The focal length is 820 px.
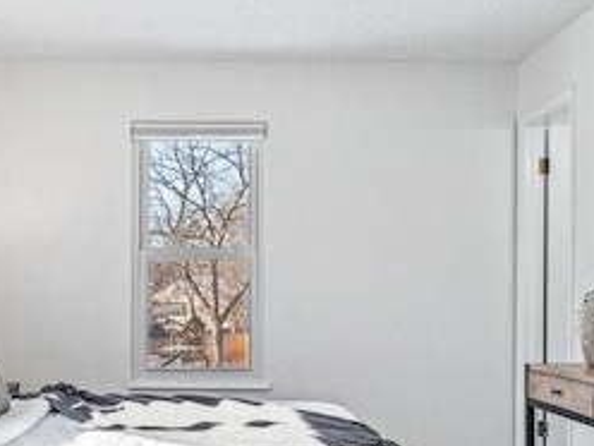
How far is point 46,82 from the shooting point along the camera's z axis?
4.81 meters

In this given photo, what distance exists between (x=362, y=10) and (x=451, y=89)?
1.03m

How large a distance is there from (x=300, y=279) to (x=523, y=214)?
4.33ft

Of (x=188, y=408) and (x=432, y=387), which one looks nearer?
(x=188, y=408)

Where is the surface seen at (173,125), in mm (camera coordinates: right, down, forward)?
(-723, -548, 4826)

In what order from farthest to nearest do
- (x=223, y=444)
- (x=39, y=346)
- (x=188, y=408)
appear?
(x=39, y=346) → (x=188, y=408) → (x=223, y=444)

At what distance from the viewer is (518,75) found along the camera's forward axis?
16.7ft

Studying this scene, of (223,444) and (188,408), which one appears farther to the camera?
(188,408)

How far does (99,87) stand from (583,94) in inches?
102

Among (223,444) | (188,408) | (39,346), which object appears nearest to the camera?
(223,444)

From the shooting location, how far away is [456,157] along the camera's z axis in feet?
16.4

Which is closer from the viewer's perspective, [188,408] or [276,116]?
[188,408]

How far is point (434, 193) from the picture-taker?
4.96 metres

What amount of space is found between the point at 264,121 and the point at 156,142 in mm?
643

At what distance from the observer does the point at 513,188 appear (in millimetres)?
4982

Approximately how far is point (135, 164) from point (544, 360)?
2611 millimetres

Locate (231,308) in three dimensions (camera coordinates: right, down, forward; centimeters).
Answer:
(-40, 51, 485)

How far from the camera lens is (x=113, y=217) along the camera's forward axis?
15.6 feet

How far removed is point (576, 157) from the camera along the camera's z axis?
4.30 m

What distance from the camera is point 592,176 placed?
162 inches

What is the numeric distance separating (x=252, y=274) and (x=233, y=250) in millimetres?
183

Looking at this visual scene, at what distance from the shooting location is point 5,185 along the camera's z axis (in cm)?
472

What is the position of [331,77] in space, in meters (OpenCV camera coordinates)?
(0.18, -0.82, 4.98)
